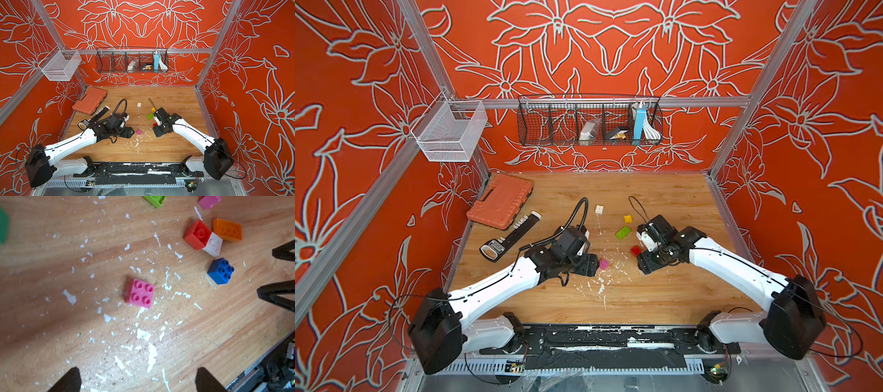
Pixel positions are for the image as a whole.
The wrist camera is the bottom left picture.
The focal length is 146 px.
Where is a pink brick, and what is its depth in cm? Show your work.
Pixel: (140, 292)
Opposite edges: (135, 305), (142, 280)
Span in the image = √((142 - 135)² + (305 - 280)²) = 26 px
Physical span ≈ 3.2 cm
Distance from the camera = focal length × physical span / span in the image = 146 × 3.2 / 26 = 18.0 cm
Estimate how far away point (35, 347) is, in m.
0.166
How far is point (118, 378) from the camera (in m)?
0.196
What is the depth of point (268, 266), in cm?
32.6
